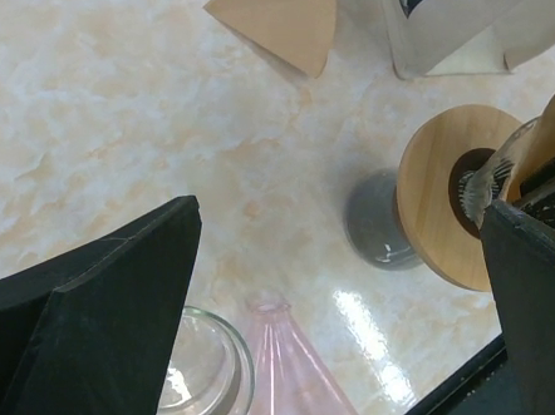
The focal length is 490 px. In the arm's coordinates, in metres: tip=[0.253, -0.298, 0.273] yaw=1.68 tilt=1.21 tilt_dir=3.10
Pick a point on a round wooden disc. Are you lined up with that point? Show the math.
Round wooden disc: pixel (462, 129)
Where the gripper would land, going straight down: (220, 269)
Gap right in the picture ≈ 0.128 m
Gap up in the picture ≈ 0.081 m
Picture right, in the arm's axes = (cos(yaw), sin(yaw)) = (cos(1.68), sin(1.68)) = (-0.109, 0.994)
Picture up, in the arm's axes = (-sin(yaw), cos(yaw)) = (-0.994, -0.109)
Move = gap right * picture right + gap up * picture up = 0.128 * (-0.109, 0.994) + 0.081 * (-0.994, -0.109) = (-0.094, 0.118) m
Target = tip + move = (0.253, -0.298) + (-0.094, 0.118) = (0.159, -0.180) m
Distance to move = sqrt((-0.094)^2 + 0.118^2) = 0.151 m
Lined up (within 0.02 m)? 0.151 >= 0.02, so no
